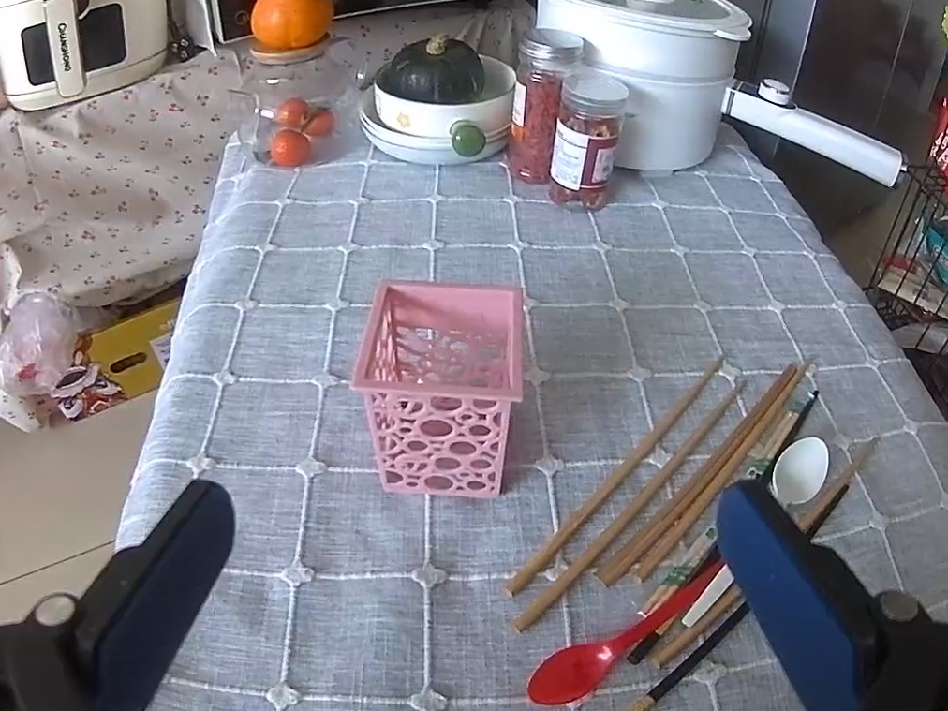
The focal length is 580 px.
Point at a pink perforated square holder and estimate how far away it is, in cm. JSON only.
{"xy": [469, 328], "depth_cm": 32.2}
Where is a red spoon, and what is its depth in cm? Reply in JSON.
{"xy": [569, 674], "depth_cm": 24.3}
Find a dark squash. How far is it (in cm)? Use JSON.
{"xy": [438, 69], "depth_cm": 53.5}
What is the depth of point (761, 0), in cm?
60.9
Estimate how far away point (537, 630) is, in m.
0.265
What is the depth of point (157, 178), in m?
0.636
